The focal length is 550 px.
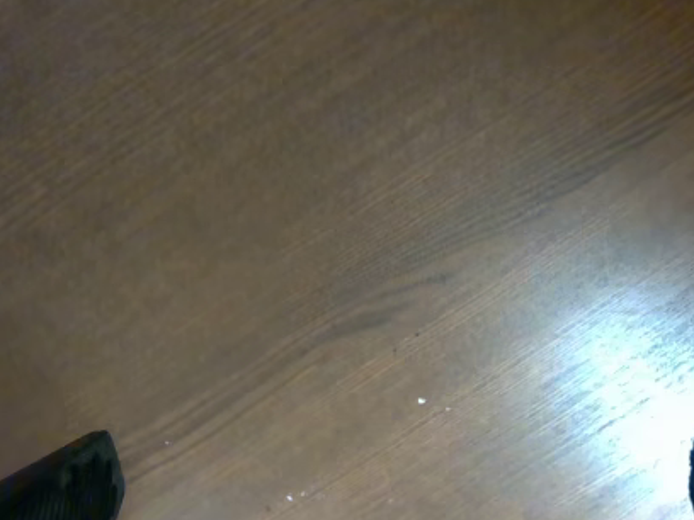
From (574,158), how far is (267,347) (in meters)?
0.227

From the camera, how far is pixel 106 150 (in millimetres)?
334

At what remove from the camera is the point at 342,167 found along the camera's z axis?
1.110 ft

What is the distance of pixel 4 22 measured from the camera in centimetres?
32.5

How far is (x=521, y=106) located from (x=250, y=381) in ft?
0.793

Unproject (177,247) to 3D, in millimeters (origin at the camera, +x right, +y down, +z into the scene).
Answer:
(-102, -8, 342)

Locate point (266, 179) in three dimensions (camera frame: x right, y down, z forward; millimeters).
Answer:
(-48, -49, 338)

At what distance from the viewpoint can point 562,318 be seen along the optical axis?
0.353 meters

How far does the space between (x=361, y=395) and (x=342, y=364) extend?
0.024 meters

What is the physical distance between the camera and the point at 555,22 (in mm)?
330

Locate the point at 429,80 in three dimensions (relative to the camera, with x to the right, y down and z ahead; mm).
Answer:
(51, -109, 333)

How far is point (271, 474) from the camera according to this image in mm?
362

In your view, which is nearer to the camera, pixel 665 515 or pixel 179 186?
pixel 179 186

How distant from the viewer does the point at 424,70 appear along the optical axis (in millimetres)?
332

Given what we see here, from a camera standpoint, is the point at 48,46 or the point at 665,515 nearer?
the point at 48,46

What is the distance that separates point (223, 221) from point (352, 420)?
15.1cm

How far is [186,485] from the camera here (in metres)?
0.361

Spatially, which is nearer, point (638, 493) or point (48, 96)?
point (48, 96)

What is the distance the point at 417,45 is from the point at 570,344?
0.215 m

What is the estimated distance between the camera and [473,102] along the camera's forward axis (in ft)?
1.099

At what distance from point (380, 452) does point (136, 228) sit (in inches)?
8.21
